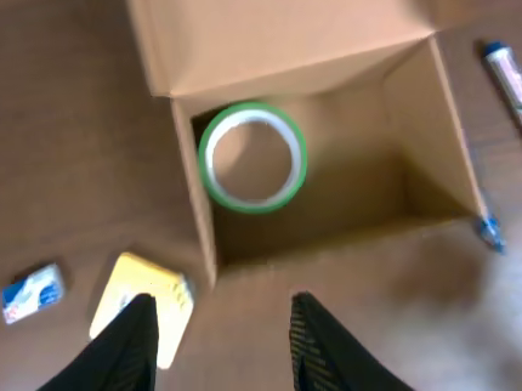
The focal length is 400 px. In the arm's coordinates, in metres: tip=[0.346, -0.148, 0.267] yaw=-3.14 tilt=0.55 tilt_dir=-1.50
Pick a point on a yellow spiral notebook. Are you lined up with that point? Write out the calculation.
Yellow spiral notebook: pixel (137, 277)
Where the gripper would land: (240, 236)
Offset right in the image ≈ -0.092 m
Offset up in the image ≈ -0.037 m
Image right, in the arm's axes = (cos(yaw), sin(yaw)) = (cos(-3.14), sin(-3.14)) = (-1.000, -0.002)
Image up, in the arm's axes = (-sin(yaw), cos(yaw)) = (0.002, -1.000)
Move = offset right × image right + offset up × image up = -0.092 × (-1.000, -0.002) + (-0.037) × (0.002, -1.000) = (0.092, 0.037) m
Target = tip + move = (0.346, -0.148) + (0.092, 0.037) = (0.438, -0.111) m
Length of the move = √(0.092² + 0.037²) = 0.099 m
Lined up (within 0.02 m)? 0.099 ≥ 0.02, so no
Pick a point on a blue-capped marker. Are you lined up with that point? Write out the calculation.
Blue-capped marker: pixel (499, 56)
Where the gripper would land: (240, 236)
Offset right in the image ≈ 0.235 m
Offset up in the image ≈ 0.167 m
Image right, in the arm's axes = (cos(yaw), sin(yaw)) = (cos(-3.14), sin(-3.14)) = (-1.000, -0.002)
Image up, in the arm's axes = (-sin(yaw), cos(yaw)) = (0.002, -1.000)
Move = offset right × image right + offset up × image up = 0.235 × (-1.000, -0.002) + 0.167 × (0.002, -1.000) = (-0.235, -0.167) m
Target = tip + move = (0.346, -0.148) + (-0.235, -0.167) = (0.111, -0.315) m
Length of the move = √((-0.235)² + (-0.167)²) = 0.288 m
Lined up (within 0.02 m)? 0.288 ≥ 0.02, so no
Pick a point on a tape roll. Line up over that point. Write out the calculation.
Tape roll: pixel (243, 113)
Where the gripper would land: (240, 236)
Offset right in the image ≈ 0.002 m
Offset up in the image ≈ 0.104 m
Image right, in the arm's axes = (cos(yaw), sin(yaw)) = (cos(-3.14), sin(-3.14)) = (-1.000, -0.002)
Image up, in the arm's axes = (-sin(yaw), cos(yaw)) = (0.002, -1.000)
Move = offset right × image right + offset up × image up = 0.002 × (-1.000, -0.002) + 0.104 × (0.002, -1.000) = (-0.002, -0.104) m
Target = tip + move = (0.346, -0.148) + (-0.002, -0.104) = (0.344, -0.252) m
Length of the move = √((-0.002)² + (-0.104)²) = 0.104 m
Lined up before the move (within 0.02 m)? 0.104 ≥ 0.02, so no
